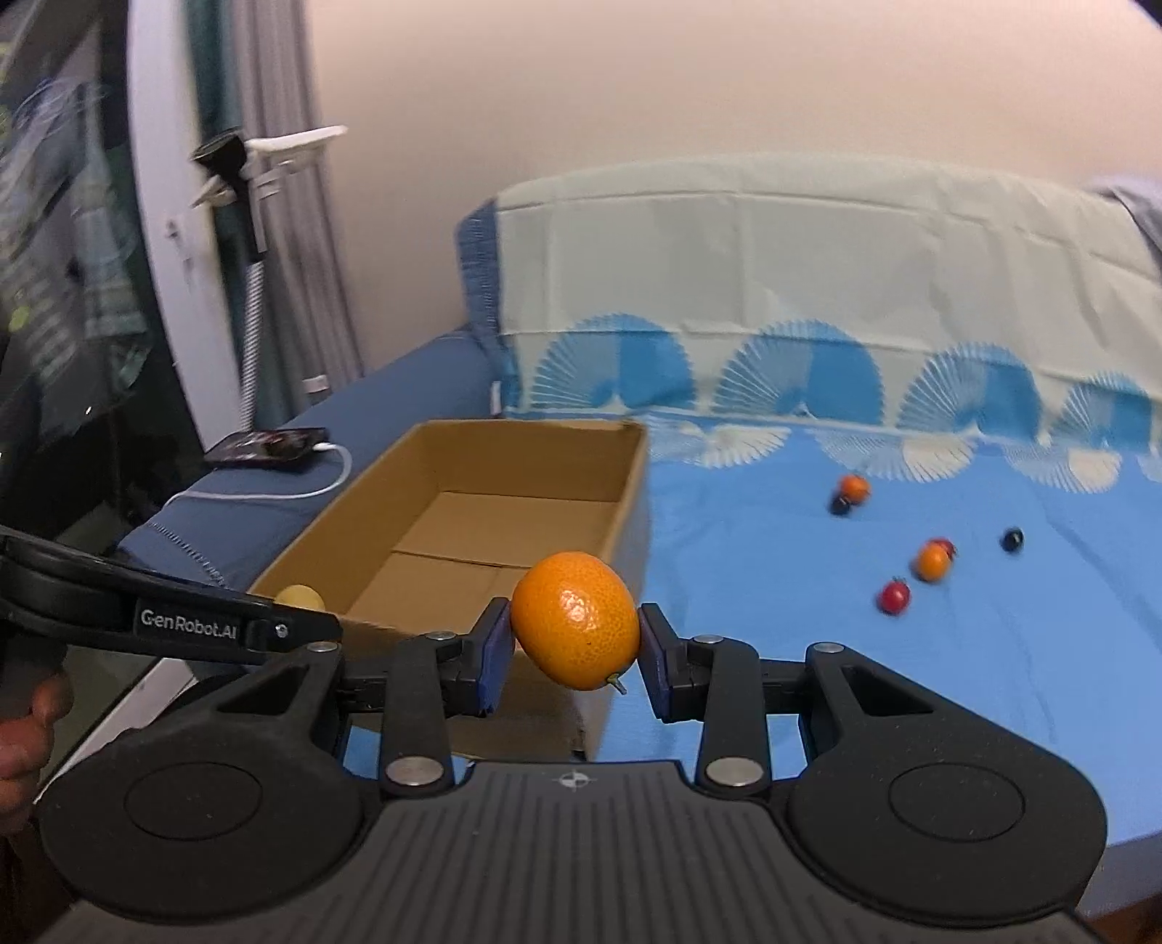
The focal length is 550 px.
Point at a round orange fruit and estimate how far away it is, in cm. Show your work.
Pixel: (574, 614)
Opposite edges: (529, 569), (624, 670)
Span in pixels = √((624 - 529)² + (670 - 569)²) = 139 px
True span ≈ 3.4 cm
Depth = focal length × true span / span in pixels = 550 × 3.4 / 139 = 13.5 cm
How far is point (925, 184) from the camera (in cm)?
60.7
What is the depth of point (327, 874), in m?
0.038
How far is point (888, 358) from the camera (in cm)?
71.6
